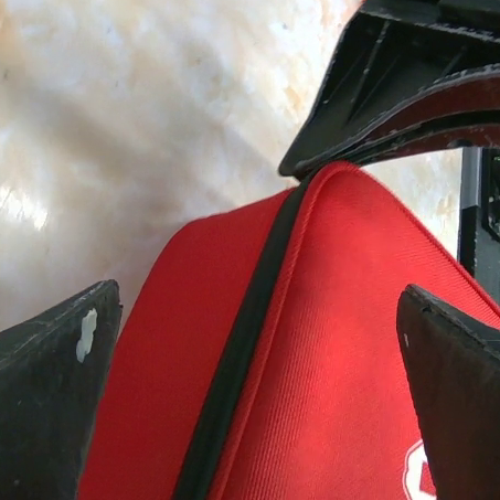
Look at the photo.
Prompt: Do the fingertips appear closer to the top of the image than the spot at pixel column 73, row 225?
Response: no

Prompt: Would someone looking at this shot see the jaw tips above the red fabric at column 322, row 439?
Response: yes

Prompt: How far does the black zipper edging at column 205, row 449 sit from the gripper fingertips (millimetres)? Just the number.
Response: 47

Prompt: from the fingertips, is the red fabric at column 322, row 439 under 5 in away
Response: yes

